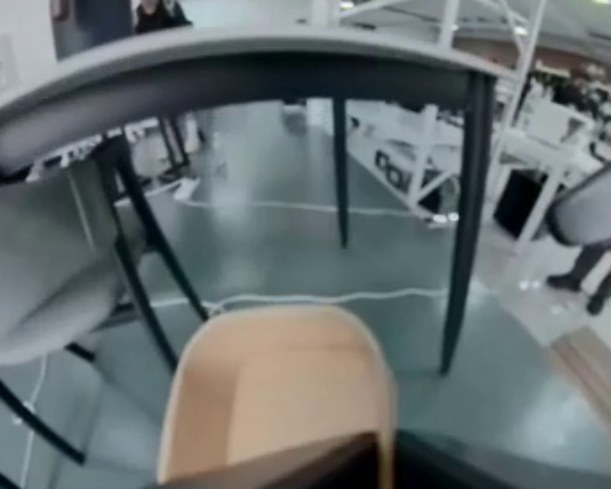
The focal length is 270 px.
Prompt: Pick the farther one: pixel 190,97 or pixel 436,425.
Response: pixel 436,425

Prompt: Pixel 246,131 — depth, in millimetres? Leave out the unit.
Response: 3005

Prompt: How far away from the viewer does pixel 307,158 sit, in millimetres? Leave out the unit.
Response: 2127

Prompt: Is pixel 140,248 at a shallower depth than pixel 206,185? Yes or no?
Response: Yes.

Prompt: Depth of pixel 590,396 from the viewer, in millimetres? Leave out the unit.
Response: 560

